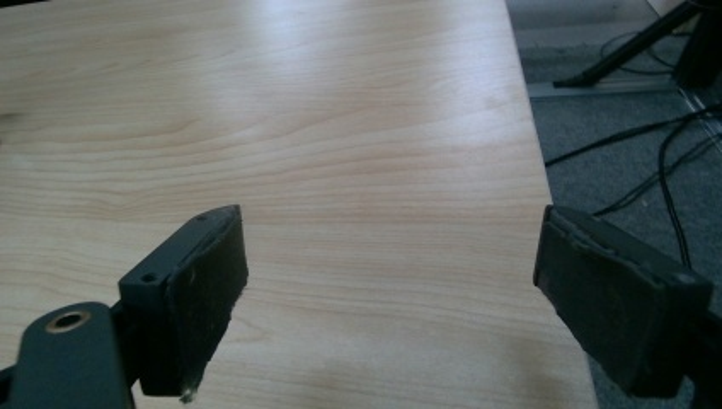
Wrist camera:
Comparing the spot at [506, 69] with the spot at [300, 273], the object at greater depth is the spot at [506, 69].
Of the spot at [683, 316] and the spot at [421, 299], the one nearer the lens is the spot at [683, 316].
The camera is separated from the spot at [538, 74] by 144 cm.
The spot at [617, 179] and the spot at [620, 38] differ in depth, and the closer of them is the spot at [617, 179].
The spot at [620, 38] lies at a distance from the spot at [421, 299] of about 188 cm.
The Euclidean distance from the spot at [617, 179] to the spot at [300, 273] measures 116 cm.
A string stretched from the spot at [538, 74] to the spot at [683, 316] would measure 161 cm.
